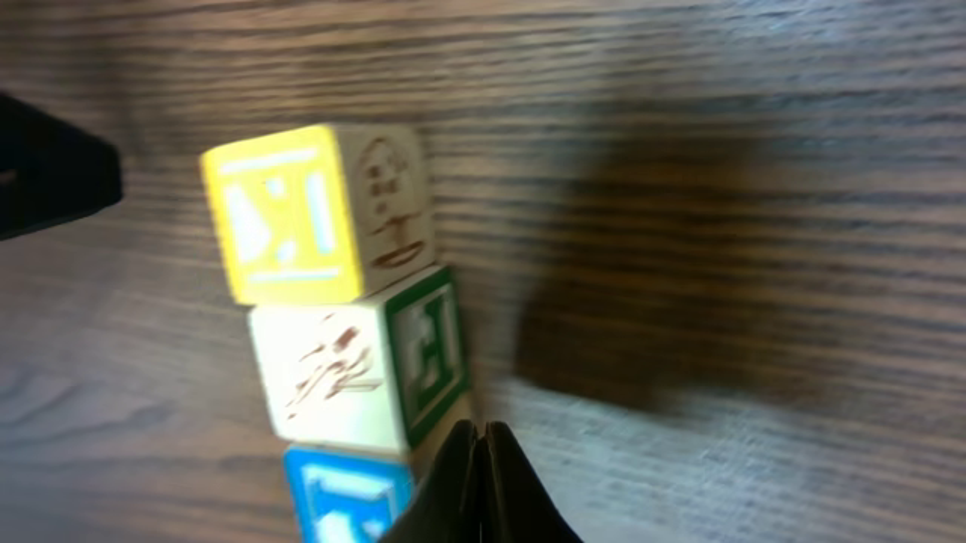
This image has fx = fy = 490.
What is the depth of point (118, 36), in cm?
13.1
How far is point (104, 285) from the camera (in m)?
0.160
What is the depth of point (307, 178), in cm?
8.1
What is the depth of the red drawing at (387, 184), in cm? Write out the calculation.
Physical span ≈ 2.4 cm
Edge pixels: (380, 137), (401, 264)
Apparent span = √((401 − 380)² + (264 − 137)²) = 129 px
Distance from the camera = focal length × physical span ÷ apparent span = 490 × 2.4 ÷ 129 = 9.1 cm
